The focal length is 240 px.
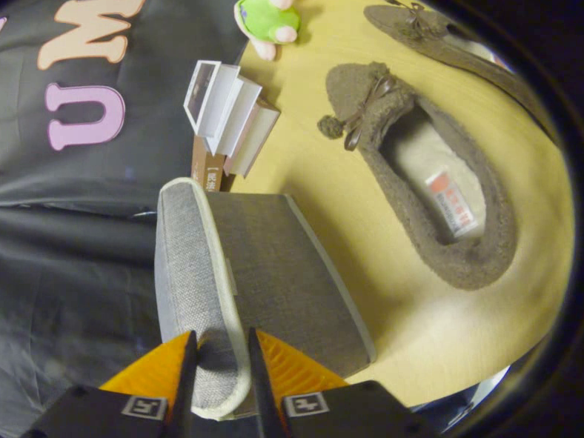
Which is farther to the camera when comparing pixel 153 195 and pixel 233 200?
pixel 153 195

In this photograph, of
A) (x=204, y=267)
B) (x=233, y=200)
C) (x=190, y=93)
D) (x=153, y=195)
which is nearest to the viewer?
(x=204, y=267)

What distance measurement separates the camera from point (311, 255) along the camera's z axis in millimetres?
275

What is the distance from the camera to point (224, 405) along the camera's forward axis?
3.77 inches

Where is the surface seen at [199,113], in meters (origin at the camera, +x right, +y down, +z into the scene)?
(-0.166, -0.247, 0.416)

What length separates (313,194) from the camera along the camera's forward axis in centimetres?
33.0

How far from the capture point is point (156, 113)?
2.336 ft

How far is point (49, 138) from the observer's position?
0.519 meters

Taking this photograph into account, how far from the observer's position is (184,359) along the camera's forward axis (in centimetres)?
9.0

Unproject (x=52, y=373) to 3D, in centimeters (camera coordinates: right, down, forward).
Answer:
(-65.5, 52.1, 28.6)

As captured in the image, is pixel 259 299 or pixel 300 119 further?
pixel 300 119

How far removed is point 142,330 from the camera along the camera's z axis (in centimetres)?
60.6

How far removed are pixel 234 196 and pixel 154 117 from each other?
0.717 m

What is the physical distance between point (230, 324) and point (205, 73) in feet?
1.737

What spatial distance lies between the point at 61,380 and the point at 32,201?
0.876 meters

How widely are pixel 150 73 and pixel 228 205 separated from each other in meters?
0.735

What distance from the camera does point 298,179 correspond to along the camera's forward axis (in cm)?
36.0

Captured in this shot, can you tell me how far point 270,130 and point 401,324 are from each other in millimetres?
395

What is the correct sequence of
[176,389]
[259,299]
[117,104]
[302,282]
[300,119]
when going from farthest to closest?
[117,104] → [300,119] → [302,282] → [259,299] → [176,389]

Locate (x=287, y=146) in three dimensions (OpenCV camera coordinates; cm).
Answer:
(-0.2, -13.7, 38.7)

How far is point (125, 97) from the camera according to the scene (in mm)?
604

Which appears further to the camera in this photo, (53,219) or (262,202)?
(53,219)

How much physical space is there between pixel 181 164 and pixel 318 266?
86.4 centimetres
